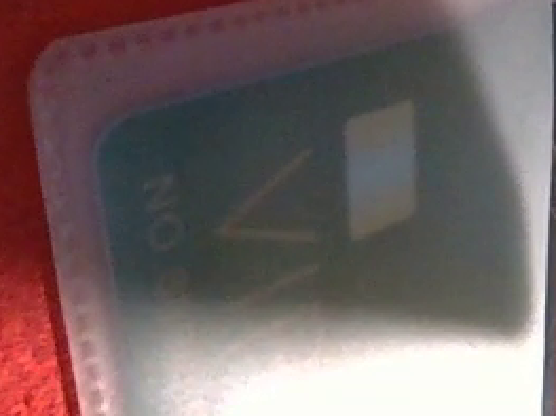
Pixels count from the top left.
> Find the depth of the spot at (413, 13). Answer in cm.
7.5 cm
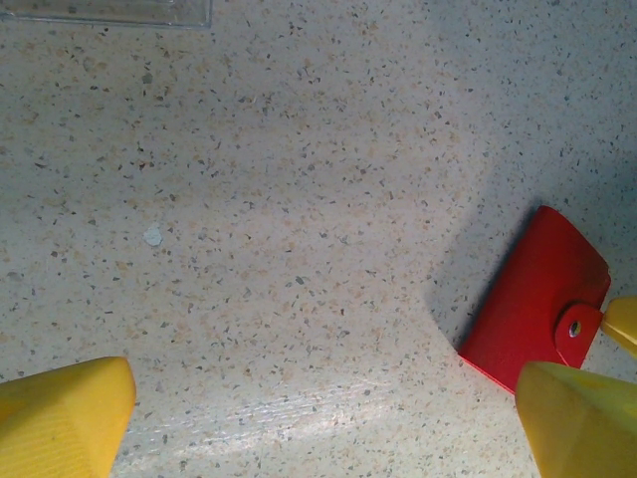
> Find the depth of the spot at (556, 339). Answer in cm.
23.7 cm
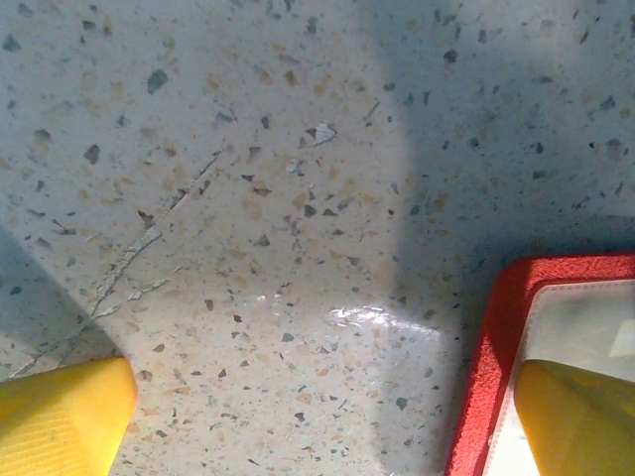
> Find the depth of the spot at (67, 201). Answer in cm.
7.6 cm
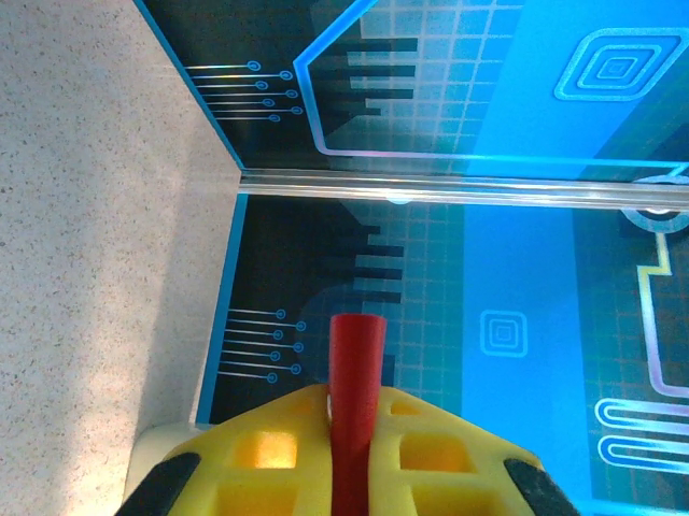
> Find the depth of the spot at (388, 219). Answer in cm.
78.8 cm
